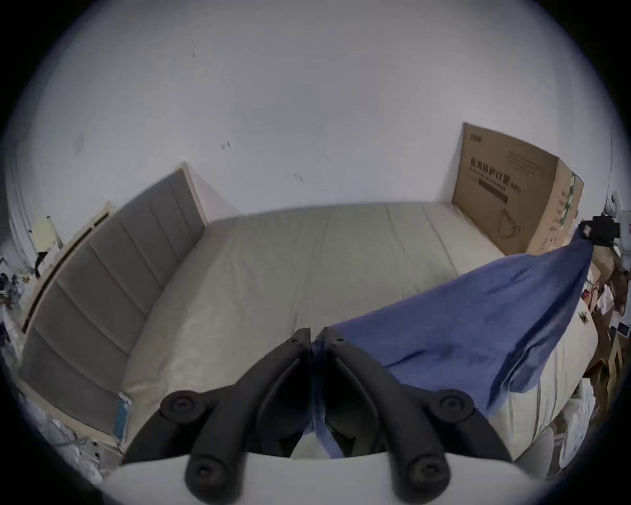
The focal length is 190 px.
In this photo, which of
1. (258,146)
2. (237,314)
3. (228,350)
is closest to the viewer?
(228,350)

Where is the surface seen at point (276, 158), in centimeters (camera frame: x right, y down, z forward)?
(-18.6, -45.3, 80.9)

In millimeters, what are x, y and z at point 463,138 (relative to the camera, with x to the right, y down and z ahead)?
(814, -632, 687)

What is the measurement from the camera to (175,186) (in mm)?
691

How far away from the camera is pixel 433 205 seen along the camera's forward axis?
35.13 inches

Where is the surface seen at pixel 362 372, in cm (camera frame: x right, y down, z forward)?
(1.9, 4.9, 6.5)

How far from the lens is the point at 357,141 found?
759mm

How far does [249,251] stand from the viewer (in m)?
0.71

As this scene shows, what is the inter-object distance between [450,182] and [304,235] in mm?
913

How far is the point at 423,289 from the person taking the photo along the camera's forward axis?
1.596ft

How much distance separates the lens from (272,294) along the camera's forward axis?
1.751ft

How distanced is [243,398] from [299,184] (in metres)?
0.94

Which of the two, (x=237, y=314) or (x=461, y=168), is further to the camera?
(x=461, y=168)

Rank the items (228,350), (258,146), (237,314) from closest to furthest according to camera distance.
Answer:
1. (228,350)
2. (237,314)
3. (258,146)

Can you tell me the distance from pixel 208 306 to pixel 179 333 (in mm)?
131

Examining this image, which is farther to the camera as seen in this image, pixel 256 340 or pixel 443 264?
pixel 443 264

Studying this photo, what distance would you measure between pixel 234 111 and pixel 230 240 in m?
0.61

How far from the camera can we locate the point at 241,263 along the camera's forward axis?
0.66 meters

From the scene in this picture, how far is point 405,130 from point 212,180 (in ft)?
3.32

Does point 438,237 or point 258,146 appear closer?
point 438,237

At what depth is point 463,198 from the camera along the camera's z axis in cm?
82.0

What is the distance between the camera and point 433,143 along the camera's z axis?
0.73 m
